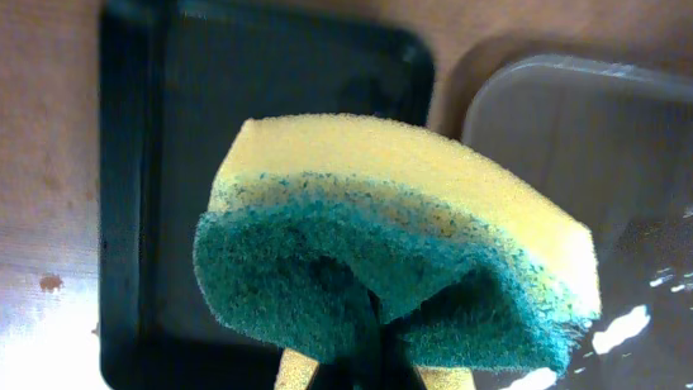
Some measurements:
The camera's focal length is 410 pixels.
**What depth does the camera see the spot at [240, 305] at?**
3 inches

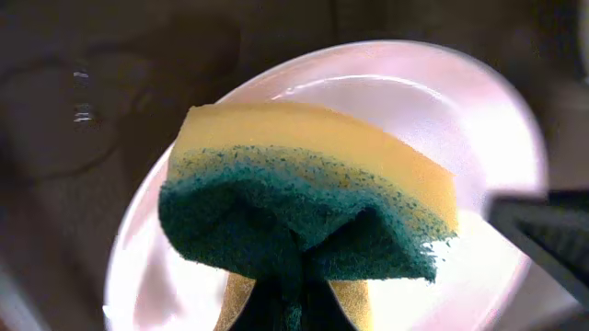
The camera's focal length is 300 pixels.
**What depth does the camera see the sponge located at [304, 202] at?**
3 inches

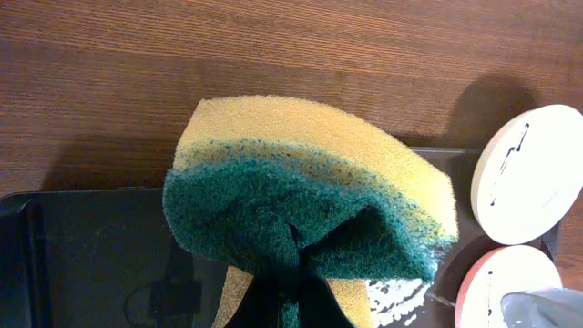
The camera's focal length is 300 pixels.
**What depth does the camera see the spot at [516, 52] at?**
15 inches

